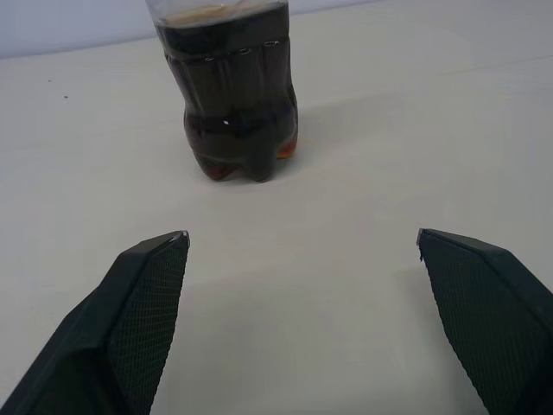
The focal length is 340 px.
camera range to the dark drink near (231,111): 0.17 m
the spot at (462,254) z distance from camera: 0.08 m
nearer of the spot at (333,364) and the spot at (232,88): The spot at (333,364)
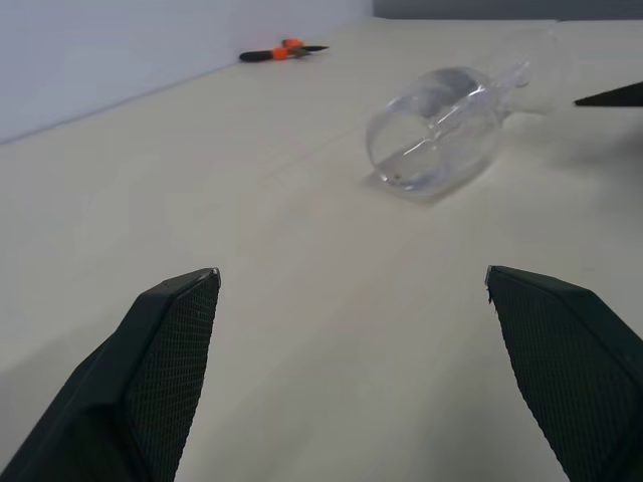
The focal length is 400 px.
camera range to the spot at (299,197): 0.30 m
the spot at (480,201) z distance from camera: 0.27 m
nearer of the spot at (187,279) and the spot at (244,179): The spot at (187,279)
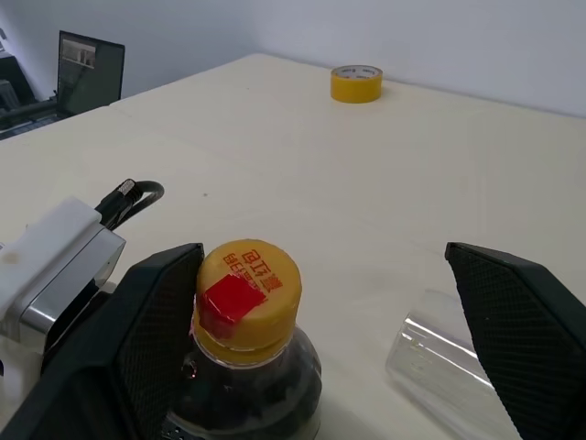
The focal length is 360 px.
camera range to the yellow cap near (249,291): 0.09 m
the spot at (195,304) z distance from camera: 0.10 m
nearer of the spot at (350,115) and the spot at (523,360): The spot at (523,360)
